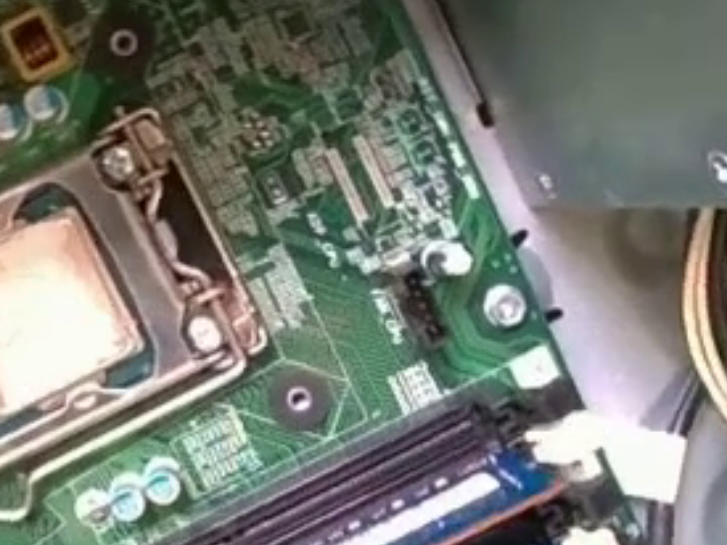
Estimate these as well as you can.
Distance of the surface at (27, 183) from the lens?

18.6 centimetres

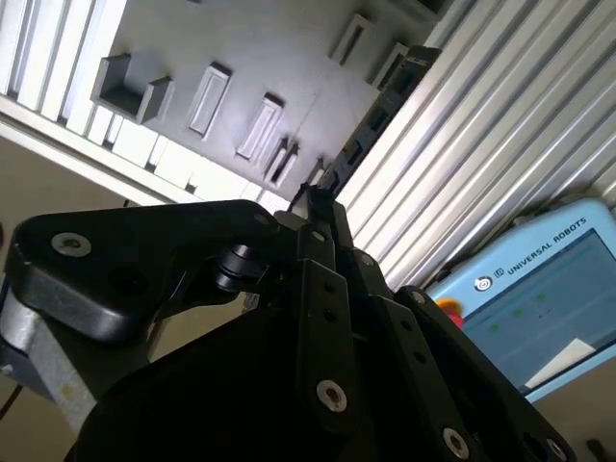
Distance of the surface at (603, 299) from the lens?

38.3 centimetres

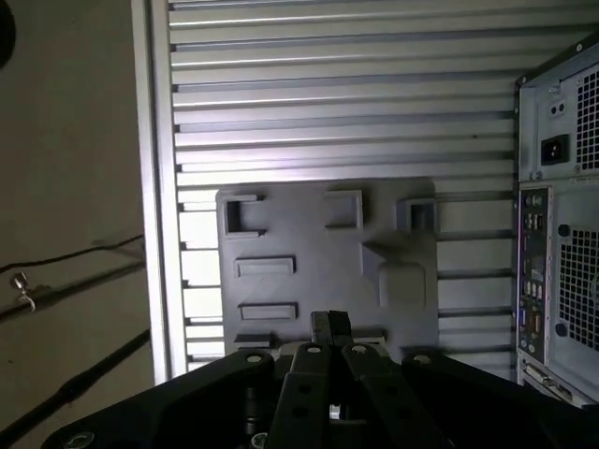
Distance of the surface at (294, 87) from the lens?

36.2 centimetres

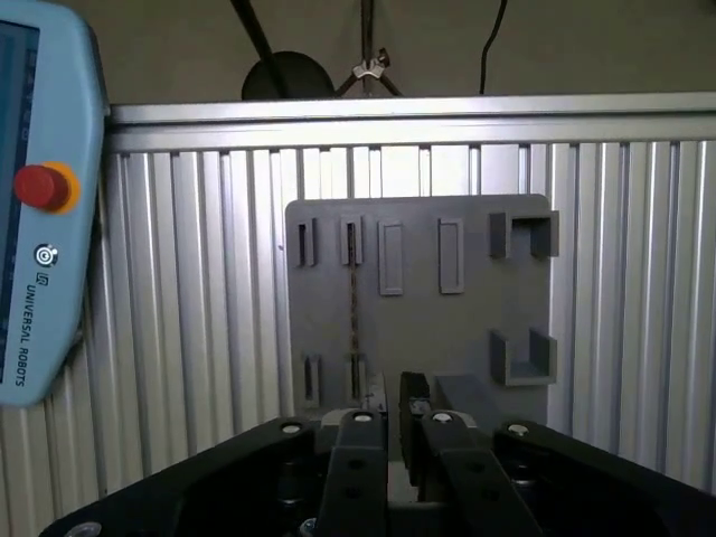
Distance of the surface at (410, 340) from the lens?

35.3 centimetres

